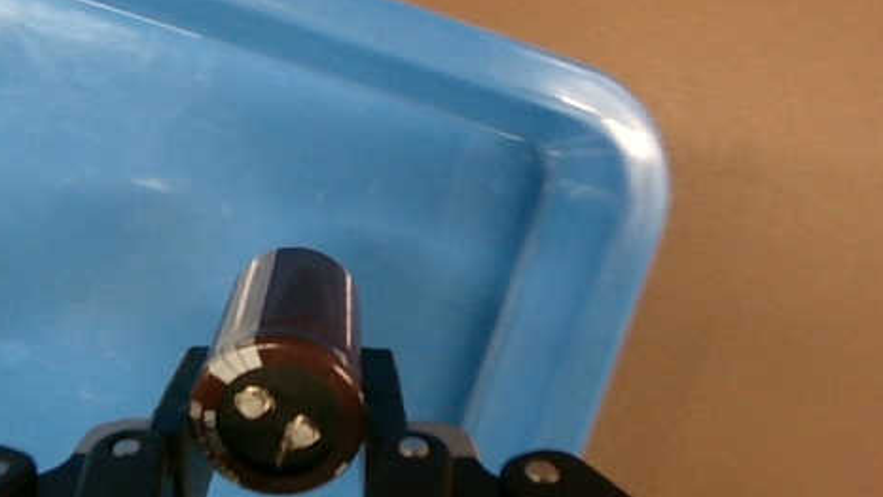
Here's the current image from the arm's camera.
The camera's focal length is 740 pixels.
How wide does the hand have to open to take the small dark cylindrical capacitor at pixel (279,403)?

2.7 cm

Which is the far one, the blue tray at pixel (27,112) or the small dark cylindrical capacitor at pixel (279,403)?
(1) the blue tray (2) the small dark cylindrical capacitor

(1) the blue tray

